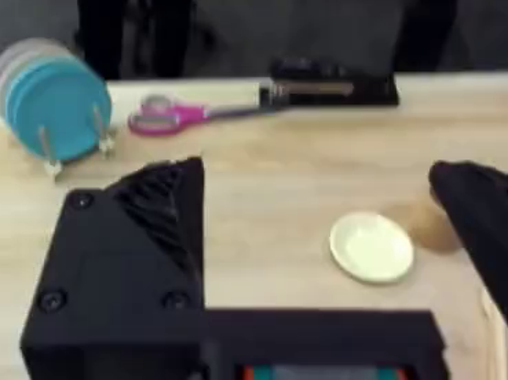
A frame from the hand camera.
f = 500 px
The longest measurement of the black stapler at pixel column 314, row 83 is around 0.161 m.
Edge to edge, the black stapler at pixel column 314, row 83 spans 0.060 m.
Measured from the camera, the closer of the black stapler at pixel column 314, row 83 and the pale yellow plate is the pale yellow plate.
